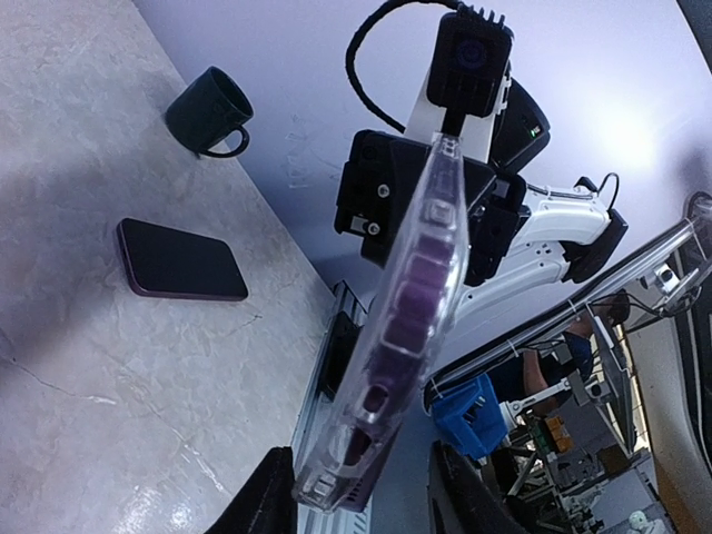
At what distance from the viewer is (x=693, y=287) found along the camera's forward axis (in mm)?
573

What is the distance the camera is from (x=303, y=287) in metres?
0.561

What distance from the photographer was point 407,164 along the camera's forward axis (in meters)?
0.185

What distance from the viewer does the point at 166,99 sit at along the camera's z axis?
0.468 meters

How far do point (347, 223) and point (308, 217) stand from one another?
484 mm

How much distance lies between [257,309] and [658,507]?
410.0 centimetres

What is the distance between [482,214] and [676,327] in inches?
184.38

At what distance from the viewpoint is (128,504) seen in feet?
0.544

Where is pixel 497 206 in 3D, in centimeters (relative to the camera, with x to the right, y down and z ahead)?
(7.7, -3.4, 20.5)

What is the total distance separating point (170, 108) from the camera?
44.2 cm

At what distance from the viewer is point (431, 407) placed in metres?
0.760

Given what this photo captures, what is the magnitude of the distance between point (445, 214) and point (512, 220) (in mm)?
156

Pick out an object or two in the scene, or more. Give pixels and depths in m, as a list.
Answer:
- dark mug (211,109): 0.428 m

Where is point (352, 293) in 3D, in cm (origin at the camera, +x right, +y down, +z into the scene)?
(-1.0, 4.7, 72.9)

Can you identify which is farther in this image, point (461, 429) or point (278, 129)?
point (461, 429)

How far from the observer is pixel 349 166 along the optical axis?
0.210m

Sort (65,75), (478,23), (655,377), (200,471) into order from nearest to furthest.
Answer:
1. (478,23)
2. (200,471)
3. (65,75)
4. (655,377)

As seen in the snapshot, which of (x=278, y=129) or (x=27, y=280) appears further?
(x=278, y=129)
